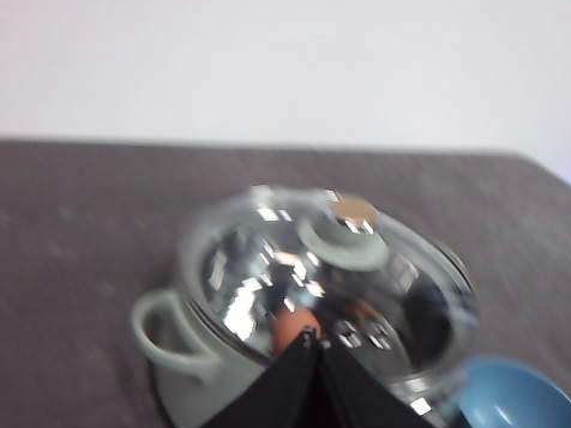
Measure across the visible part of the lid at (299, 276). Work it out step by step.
Actual size ≈ 24.1 cm
Edges: (180, 258), (474, 303)
Apparent size = √((474 − 180)² + (303 − 258)²) = 297 px
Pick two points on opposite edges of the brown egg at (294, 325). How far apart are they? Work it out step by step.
Actual size ≈ 4.0 cm
Edges: (271, 335), (314, 317)
Apparent size = √((314 − 271)² + (335 − 317)²) = 47 px
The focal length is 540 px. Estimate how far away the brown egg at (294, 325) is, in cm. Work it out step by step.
Depth = focal length × actual size ÷ apparent size = 540 × 4.0 ÷ 47 = 46.0 cm
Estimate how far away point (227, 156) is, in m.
0.865
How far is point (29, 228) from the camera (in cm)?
59.8
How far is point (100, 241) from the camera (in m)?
0.609
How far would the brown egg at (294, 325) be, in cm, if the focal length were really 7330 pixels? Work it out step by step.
Depth = focal length × actual size ÷ apparent size = 7330 × 4.0 ÷ 47 = 623.8 cm
